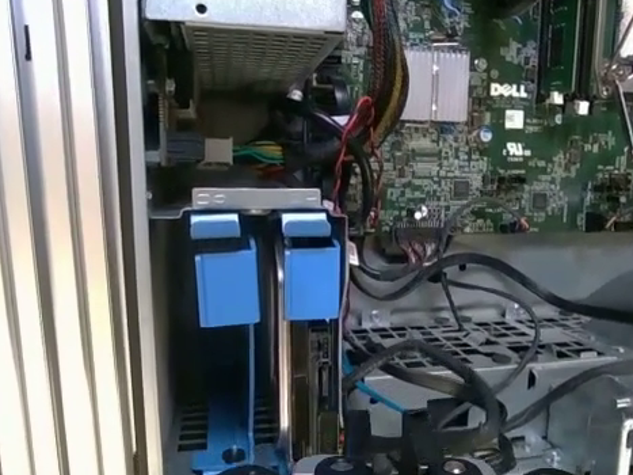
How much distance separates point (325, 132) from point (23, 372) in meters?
0.236

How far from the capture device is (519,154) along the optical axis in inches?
13.70

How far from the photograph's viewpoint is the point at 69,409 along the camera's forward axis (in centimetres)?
34.1

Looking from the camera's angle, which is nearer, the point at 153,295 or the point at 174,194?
the point at 153,295

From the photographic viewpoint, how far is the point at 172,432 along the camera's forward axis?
0.256 m

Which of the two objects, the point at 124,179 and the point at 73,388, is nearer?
the point at 124,179

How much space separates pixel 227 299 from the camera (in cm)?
18.9

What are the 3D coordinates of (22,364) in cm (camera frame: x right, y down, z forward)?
(-18.1, 7.8, 33.3)

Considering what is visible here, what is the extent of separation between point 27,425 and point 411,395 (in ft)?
0.798

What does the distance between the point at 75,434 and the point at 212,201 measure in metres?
0.242

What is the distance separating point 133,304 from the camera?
17.4cm

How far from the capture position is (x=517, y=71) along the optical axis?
0.341m

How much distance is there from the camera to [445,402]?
0.886ft

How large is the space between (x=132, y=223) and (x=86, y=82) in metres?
0.194

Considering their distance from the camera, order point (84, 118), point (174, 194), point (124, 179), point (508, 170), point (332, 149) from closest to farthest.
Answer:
point (124, 179) → point (174, 194) → point (332, 149) → point (84, 118) → point (508, 170)

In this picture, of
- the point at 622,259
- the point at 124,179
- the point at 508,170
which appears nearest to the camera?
the point at 124,179

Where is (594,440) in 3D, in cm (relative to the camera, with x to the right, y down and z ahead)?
(13.2, 9.6, 24.2)

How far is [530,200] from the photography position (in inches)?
13.93

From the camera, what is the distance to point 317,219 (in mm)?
187

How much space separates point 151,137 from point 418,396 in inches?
6.87

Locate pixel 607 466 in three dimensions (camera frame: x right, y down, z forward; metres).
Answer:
(0.132, 0.103, 0.229)

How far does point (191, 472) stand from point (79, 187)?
0.629 ft

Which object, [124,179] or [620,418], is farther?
[620,418]
